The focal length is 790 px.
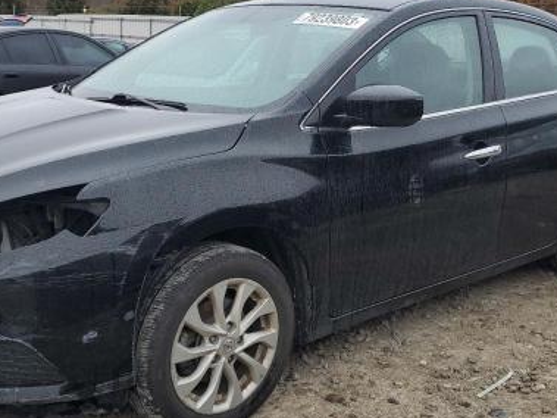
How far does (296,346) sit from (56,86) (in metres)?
1.92

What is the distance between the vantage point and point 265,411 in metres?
3.24

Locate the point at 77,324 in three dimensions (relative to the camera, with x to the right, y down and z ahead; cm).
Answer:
(-66, 38, 257)

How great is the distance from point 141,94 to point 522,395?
217cm

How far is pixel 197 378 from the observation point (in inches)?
113

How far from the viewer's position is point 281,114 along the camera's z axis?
3162 millimetres

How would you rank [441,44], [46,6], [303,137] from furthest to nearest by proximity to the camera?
[46,6], [441,44], [303,137]

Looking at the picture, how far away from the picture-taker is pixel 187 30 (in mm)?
4187

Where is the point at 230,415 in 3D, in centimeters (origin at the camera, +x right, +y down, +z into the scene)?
(-19, 79, 301)

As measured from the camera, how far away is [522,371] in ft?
12.2

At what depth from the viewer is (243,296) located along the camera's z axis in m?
2.95

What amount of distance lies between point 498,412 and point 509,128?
146cm

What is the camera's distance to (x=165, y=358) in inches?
108

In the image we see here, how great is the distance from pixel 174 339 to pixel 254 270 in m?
0.41

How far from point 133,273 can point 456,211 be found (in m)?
1.76

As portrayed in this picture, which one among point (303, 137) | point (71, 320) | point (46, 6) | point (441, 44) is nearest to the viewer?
point (71, 320)

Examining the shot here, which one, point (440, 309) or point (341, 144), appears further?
point (440, 309)

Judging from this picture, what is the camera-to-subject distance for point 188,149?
2.88m

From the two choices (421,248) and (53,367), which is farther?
(421,248)

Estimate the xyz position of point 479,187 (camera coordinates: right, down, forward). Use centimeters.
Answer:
(98, -10, 386)

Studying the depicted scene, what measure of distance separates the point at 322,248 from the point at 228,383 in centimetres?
67

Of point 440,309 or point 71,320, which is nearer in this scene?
point 71,320

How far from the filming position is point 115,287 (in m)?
2.61
